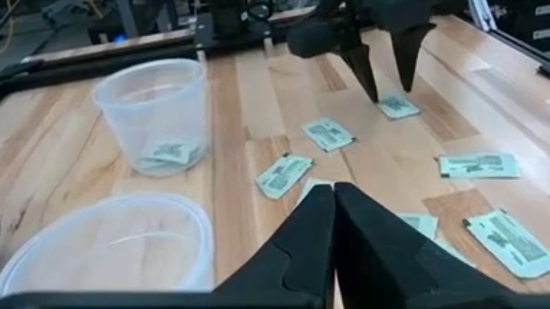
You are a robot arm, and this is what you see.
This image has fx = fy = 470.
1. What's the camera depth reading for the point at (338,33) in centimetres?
Close to 45.1 centimetres.
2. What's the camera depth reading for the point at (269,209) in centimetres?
Close to 38.8 centimetres.
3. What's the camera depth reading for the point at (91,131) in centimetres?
Close to 57.2 centimetres.
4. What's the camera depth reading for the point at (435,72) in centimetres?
Close to 56.6 centimetres.
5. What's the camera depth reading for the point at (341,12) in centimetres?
Close to 45.7 centimetres.
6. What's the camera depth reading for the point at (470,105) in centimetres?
Close to 48.1 centimetres.
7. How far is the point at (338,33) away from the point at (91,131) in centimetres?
32.3 centimetres or so.
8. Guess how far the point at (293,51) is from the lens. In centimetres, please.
Approximately 46.4 centimetres.
